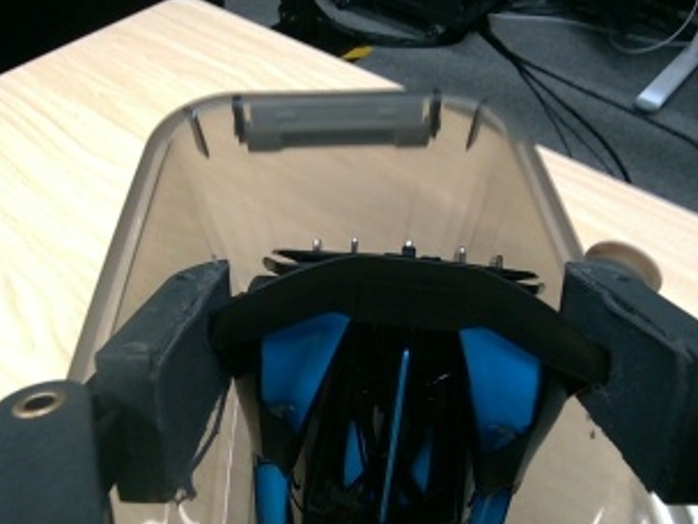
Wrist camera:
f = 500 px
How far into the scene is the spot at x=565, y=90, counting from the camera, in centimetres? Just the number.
146.8
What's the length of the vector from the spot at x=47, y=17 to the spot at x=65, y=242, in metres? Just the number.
0.918
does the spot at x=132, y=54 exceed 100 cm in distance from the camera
No
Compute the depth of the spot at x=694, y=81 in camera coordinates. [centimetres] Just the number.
149.0
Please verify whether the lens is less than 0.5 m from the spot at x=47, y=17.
No
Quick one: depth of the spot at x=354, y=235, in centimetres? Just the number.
29.9
